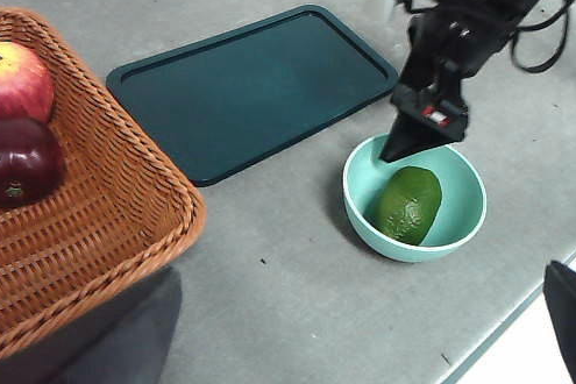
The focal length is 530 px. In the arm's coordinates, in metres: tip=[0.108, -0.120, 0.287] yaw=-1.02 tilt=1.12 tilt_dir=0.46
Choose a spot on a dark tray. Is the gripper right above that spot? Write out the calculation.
Dark tray: at (225, 99)
Where the gripper would land: below the picture
Offset right in the picture ≈ -0.096 m
Offset up in the picture ≈ 0.333 m
Picture right, in the arm's axes = (cos(yaw), sin(yaw)) = (cos(-1.02), sin(-1.02)) = (0.523, -0.852)
Picture up, in the arm's axes = (-sin(yaw), cos(yaw)) = (0.852, 0.523)
Move = offset right × picture right + offset up × picture up = -0.096 × (0.523, -0.852) + 0.333 × (0.852, 0.523) = (0.234, 0.256) m
Goal = tip + move = (0.108, -0.120) + (0.234, 0.256) = (0.342, 0.136) m
Distance to move = √(0.234² + 0.256²) = 0.347 m
Lined up (within 0.02 m)? 0.347 ≥ 0.02, so no
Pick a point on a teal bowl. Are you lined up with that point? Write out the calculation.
Teal bowl: at (461, 214)
Where the gripper would land: below the picture
Offset right in the picture ≈ 0.123 m
Offset up in the picture ≈ 0.205 m
Picture right, in the arm's axes = (cos(yaw), sin(yaw)) = (cos(-1.02), sin(-1.02)) = (0.523, -0.852)
Picture up, in the arm's axes = (-sin(yaw), cos(yaw)) = (0.852, 0.523)
Move = offset right × picture right + offset up × picture up = 0.123 × (0.523, -0.852) + 0.205 × (0.852, 0.523) = (0.239, 0.002) m
Goal = tip + move = (0.108, -0.120) + (0.239, 0.002) = (0.347, -0.118) m
Distance to move = √(0.239² + 0.002²) = 0.239 m
Lined up (within 0.02 m)? 0.239 ≥ 0.02, so no
